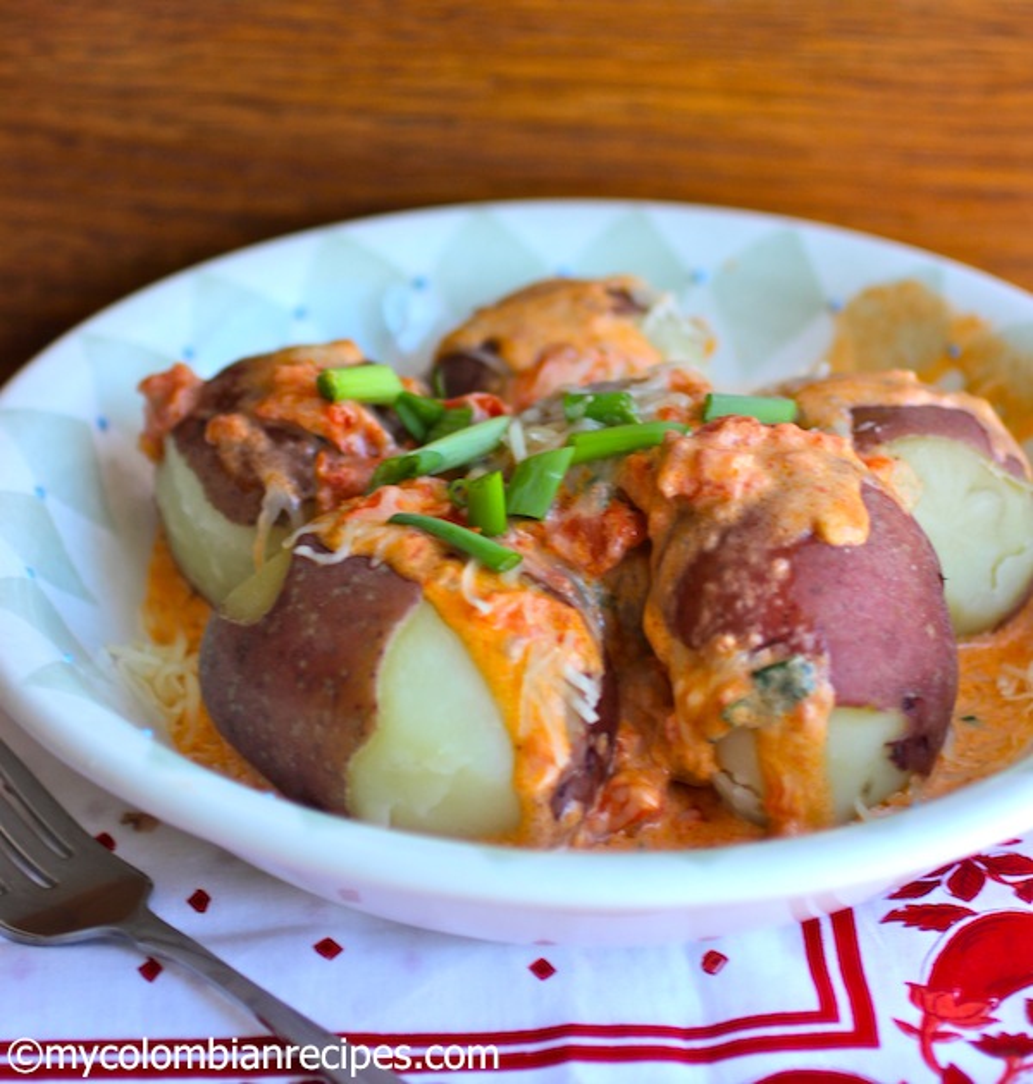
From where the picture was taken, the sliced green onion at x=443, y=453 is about 319 mm away.
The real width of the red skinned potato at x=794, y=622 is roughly 43 mm.
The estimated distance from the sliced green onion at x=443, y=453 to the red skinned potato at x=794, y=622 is 69 mm.
